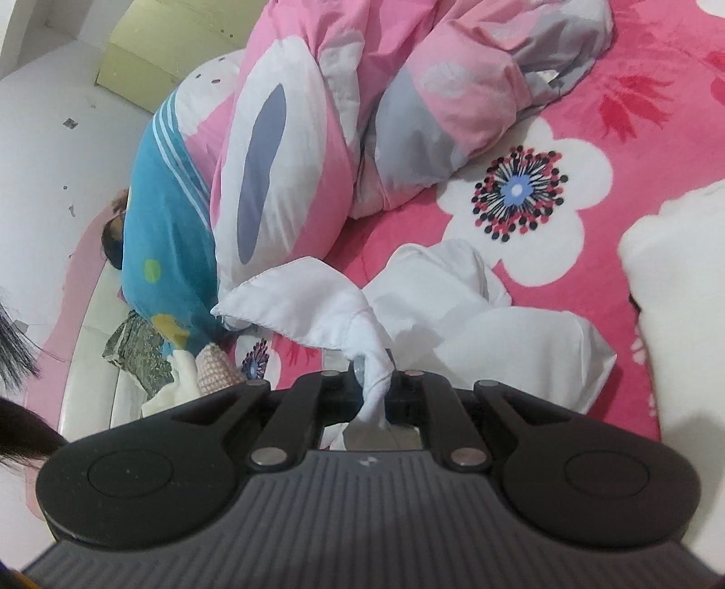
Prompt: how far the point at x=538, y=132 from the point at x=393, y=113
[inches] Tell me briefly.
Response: distance from the point at x=538, y=132 to the point at x=393, y=113 is roughly 7.1 in

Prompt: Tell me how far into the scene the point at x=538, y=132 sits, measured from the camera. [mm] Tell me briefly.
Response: Along the camera's viewing axis, the point at x=538, y=132 is 324 mm out.

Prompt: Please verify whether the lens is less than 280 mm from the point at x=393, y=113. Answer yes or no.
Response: no

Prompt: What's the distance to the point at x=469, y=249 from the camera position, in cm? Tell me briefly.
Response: Along the camera's viewing axis, the point at x=469, y=249 is 32.9 cm out.

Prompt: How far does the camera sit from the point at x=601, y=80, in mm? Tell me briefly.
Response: The distance between the lens and the point at x=601, y=80 is 263 mm.

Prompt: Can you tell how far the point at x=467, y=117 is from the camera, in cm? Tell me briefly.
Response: The camera is separated from the point at x=467, y=117 by 34.4 cm.

